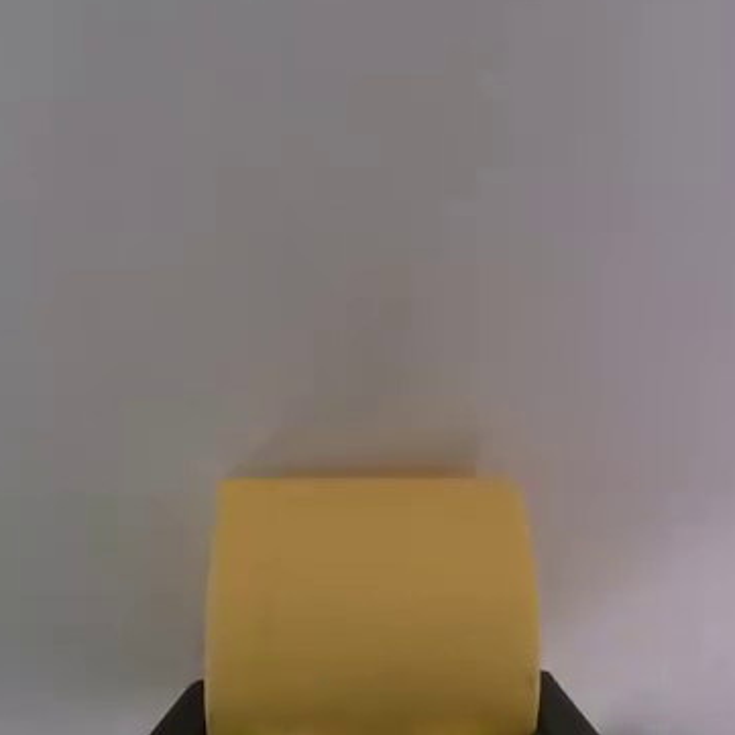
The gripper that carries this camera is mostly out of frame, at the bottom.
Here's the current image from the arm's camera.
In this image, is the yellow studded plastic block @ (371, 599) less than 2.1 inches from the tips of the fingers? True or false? True.
